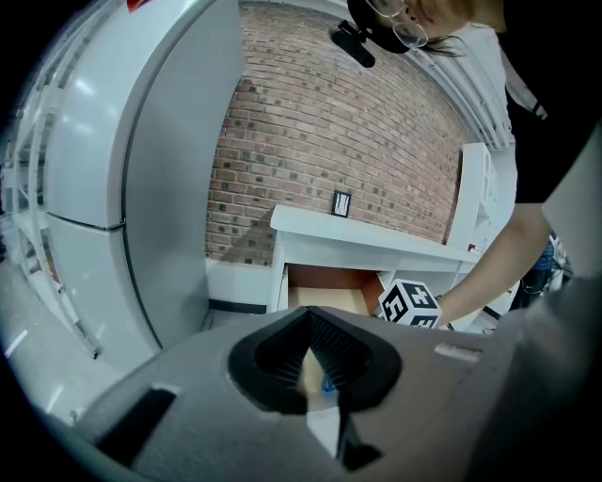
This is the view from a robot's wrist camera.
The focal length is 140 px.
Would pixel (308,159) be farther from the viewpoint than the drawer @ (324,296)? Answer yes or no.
Yes
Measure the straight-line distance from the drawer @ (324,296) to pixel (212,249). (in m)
0.704 metres
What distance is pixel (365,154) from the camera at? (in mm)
782 millimetres
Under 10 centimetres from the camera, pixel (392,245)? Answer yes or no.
No
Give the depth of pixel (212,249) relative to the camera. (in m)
0.756 metres
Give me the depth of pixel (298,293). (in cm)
39.5 centimetres
